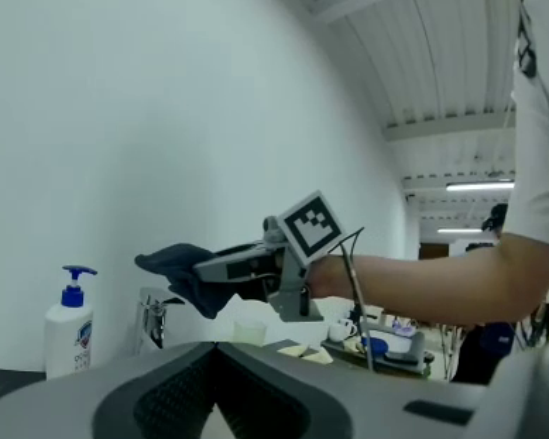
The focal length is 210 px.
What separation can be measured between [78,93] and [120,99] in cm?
8.4

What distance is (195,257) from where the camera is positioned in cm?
26.2

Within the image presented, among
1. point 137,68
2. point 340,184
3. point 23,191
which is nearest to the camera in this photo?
point 23,191

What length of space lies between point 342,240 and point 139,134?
1.331ft

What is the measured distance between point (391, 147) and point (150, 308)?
3.254m

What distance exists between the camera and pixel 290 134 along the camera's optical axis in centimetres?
78.8

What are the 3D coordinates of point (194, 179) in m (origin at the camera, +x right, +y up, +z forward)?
(-0.177, 0.092, 0.453)

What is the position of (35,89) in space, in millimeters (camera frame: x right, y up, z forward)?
(-384, 245, 189)

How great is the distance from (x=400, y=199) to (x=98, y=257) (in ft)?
11.574

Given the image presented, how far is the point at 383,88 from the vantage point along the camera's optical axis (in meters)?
1.988

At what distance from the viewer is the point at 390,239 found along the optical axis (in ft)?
7.489

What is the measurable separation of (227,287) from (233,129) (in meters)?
0.448

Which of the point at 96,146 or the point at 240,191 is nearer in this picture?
the point at 96,146

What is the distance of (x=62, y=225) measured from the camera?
236mm

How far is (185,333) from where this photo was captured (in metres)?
0.410

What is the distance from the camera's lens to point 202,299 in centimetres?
26.1

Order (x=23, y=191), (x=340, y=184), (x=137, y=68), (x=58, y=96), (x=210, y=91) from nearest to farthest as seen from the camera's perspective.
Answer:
(x=23, y=191)
(x=58, y=96)
(x=137, y=68)
(x=210, y=91)
(x=340, y=184)

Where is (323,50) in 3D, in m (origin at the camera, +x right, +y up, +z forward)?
(0.381, 1.095, 1.250)

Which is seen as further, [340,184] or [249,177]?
[340,184]

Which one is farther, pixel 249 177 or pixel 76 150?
pixel 249 177

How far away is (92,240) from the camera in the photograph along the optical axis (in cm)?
27.5

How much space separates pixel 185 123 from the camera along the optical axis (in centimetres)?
44.1

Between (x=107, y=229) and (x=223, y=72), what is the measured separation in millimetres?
537
